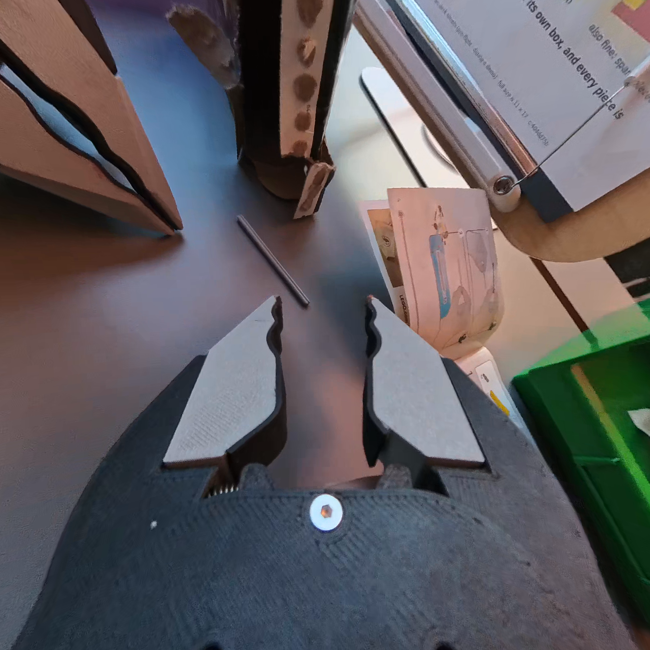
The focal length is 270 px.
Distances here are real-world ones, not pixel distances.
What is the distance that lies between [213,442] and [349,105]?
1.077 ft

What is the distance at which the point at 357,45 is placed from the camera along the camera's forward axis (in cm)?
32.2

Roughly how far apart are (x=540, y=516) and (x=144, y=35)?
340mm

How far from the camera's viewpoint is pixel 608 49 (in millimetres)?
159

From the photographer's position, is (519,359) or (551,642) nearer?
(551,642)

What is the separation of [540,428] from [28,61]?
344 mm

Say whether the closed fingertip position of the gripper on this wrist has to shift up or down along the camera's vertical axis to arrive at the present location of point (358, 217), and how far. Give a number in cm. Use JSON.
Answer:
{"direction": "up", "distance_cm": 7.4}

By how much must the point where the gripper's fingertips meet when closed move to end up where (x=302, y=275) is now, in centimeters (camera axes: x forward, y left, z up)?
(2.9, 1.5, 1.9)

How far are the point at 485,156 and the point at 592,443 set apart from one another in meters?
0.198

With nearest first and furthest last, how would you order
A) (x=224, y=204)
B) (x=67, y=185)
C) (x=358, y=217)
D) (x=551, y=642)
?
(x=551, y=642) < (x=67, y=185) < (x=224, y=204) < (x=358, y=217)

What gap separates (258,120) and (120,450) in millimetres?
194

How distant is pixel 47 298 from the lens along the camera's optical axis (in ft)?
0.406

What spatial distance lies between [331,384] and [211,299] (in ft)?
0.277

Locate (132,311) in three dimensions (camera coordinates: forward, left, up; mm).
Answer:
(135, 96, 6)

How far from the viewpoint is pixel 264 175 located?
196 mm

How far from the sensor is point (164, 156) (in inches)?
6.80

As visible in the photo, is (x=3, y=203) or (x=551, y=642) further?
(x=3, y=203)

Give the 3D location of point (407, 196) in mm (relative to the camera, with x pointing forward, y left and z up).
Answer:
(145, -44, 68)

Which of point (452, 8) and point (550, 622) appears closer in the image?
point (550, 622)

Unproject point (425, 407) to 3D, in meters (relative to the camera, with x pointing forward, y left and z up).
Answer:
(0.075, -0.028, -0.023)

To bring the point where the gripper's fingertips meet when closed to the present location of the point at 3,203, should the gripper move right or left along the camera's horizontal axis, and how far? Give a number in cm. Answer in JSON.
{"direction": "left", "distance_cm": 15.3}

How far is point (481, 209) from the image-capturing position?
18.2 cm

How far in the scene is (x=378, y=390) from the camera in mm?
80

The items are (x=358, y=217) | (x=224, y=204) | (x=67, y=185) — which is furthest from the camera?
(x=358, y=217)

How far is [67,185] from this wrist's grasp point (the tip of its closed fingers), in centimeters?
12.1

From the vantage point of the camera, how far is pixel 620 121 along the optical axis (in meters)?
0.162

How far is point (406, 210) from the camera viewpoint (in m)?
0.145
